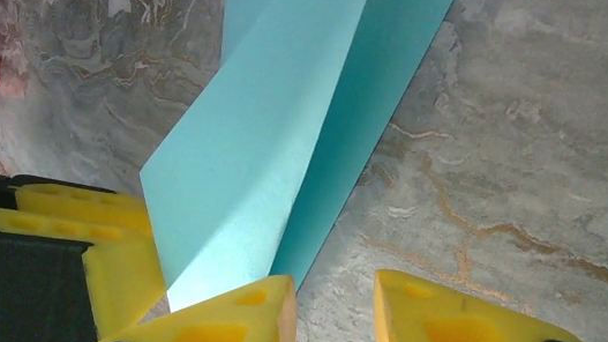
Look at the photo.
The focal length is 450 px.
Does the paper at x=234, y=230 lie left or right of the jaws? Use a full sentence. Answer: To grasp the paper, the jaws have to slide left.
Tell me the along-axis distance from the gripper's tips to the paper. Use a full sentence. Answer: To be level with the paper, the gripper must still advance 3.6 cm.
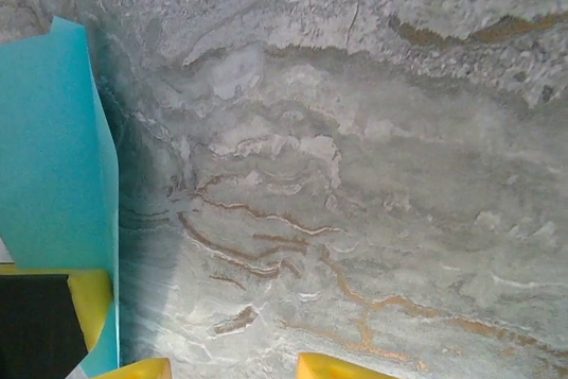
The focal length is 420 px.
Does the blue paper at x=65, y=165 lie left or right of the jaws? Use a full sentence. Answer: To grasp the blue paper, the jaws have to slide left.
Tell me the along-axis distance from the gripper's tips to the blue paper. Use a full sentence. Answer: To be level with the blue paper, the gripper must still advance 11.1 cm.
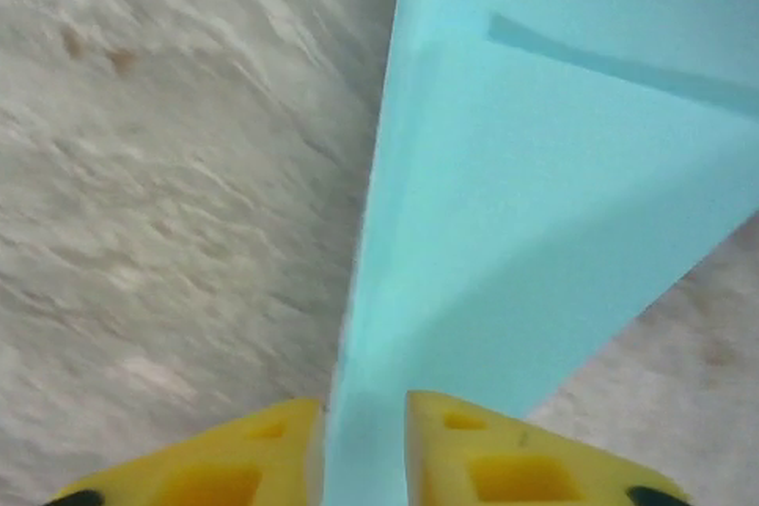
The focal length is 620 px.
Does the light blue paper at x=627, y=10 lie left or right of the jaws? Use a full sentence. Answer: To grasp the light blue paper, the jaws have to slide right.
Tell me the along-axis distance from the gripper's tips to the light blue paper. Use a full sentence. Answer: To be level with the light blue paper, the gripper must still advance 7.0 cm.
